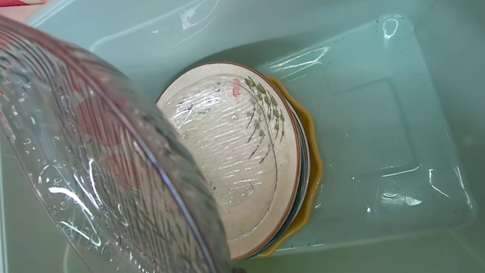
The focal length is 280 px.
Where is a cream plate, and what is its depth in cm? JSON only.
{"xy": [226, 109], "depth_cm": 28.5}
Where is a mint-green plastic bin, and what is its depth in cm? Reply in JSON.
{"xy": [423, 10], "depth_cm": 24.5}
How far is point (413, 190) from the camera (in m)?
0.260
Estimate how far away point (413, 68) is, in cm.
26.9
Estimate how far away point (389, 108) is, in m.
0.274
